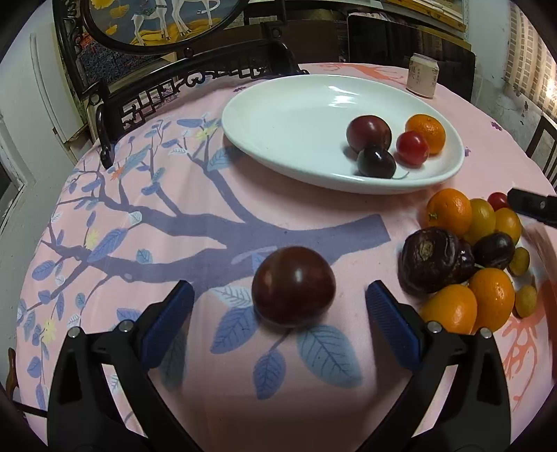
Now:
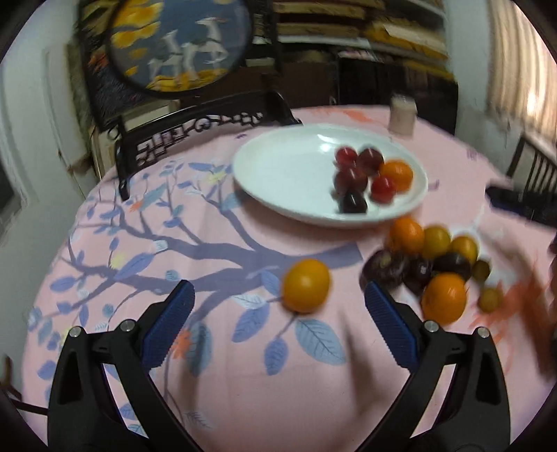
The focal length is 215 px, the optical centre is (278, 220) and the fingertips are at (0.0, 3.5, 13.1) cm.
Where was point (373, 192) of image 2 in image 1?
[400, 150]
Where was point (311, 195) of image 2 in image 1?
[321, 152]
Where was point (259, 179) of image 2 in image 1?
[256, 133]
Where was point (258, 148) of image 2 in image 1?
[255, 98]
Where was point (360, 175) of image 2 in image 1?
[382, 128]
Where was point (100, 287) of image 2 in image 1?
[74, 271]
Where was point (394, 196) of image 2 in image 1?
[426, 158]
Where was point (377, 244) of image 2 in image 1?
[408, 220]
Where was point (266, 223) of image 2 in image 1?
[262, 186]
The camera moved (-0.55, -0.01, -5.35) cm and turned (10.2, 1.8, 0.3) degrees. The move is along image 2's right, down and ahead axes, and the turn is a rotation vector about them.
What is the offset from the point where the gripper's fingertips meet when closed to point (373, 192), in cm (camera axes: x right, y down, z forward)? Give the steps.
Same point in image 1: (400, 150)
Lens distortion: too large to triangulate
Estimated depth ≈ 22.2 cm
Right of the camera ≈ 10.7 cm
Down from the camera ≈ -3.2 cm
From the fingertips = (right, down, depth) − fingertips = (10.7, -3.2, 22.2) − (0.0, 3.5, 13.1) = (10.7, -6.7, 9.1) cm
Would closing now pinch that exact spot? no
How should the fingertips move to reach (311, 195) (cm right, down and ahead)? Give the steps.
Same point in image 1: (321, 152)
Lens distortion: small
Without the rotation = (321, 152) rotated by (-10.2, -1.8, -0.3) degrees = (312, 192)
Parallax in y = 192 − 195 = -3 px, too small to triangulate
Estimated depth ≈ 24.9 cm
Right of the camera = (x − centre x) × depth / focal length = (311 − 278) × 24.9 / 215 = 3.8 cm
Down from the camera = (y − centre y) × depth / focal length = (195 − 220) × 24.9 / 215 = -2.9 cm
From the fingertips = (right, down, depth) − fingertips = (3.8, -2.9, 24.9) − (0.0, 3.5, 13.1) = (3.8, -6.4, 11.8) cm
Would closing now pinch that exact spot? no
